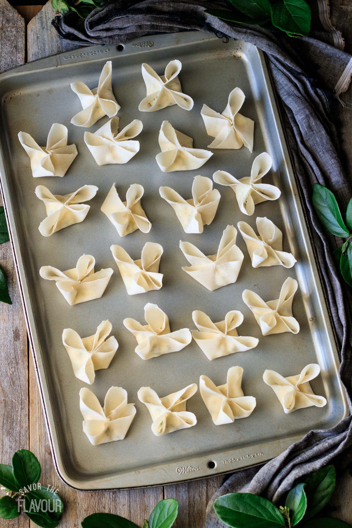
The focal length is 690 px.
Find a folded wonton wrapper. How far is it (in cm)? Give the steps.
Location: (79, 280)
Endpoints: (40, 276), (108, 282)
Size in the image = √((108 − 40)² + (282 − 276)²) = 68 px
Real size ≈ 7.3 cm
Distance = focal length × real size ÷ size in the image = 690 × 7.3 ÷ 68 = 74.1 cm
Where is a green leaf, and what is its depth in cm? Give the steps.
Location: (235, 17)
Endpoints: (204, 10), (268, 20)
Size in the image = √((268 − 204)² + (20 − 10)²) = 65 px
Real size ≈ 7.0 cm
Distance = focal length × real size ÷ size in the image = 690 × 7.0 ÷ 65 = 74.3 cm
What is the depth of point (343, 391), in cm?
74.4
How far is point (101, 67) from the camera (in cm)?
78.5
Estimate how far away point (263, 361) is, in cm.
75.7
